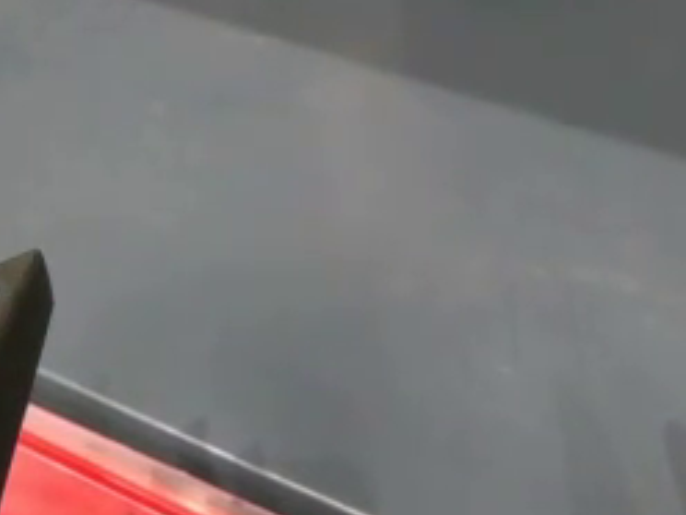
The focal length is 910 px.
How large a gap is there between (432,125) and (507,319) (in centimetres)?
6.5

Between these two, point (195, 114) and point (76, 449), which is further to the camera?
point (195, 114)

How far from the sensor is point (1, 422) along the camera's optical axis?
10.5 centimetres

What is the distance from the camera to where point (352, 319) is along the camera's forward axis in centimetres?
19.3

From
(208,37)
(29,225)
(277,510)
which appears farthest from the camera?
(208,37)

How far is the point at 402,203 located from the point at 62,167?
0.280ft

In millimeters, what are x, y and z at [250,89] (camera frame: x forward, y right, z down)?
(247, -25, -45)

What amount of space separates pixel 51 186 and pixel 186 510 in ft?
0.311

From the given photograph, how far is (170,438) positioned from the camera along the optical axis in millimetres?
176

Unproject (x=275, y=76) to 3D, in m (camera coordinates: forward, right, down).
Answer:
(0.250, -0.019, -0.049)

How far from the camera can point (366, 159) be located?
0.744 ft

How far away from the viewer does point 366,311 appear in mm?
195

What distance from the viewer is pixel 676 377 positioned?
0.595 ft

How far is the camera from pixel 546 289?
0.198m

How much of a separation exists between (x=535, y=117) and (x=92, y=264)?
11.7cm

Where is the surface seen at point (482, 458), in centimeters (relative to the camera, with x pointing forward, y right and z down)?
(17.0, 2.6, 3.8)

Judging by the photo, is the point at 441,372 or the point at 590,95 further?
the point at 590,95

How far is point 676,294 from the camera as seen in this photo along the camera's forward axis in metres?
0.197

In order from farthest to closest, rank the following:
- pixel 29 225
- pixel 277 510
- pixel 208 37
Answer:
pixel 208 37
pixel 29 225
pixel 277 510

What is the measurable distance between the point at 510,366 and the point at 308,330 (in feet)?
0.140

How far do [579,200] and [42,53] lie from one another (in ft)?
0.500

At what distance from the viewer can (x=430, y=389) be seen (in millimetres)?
181
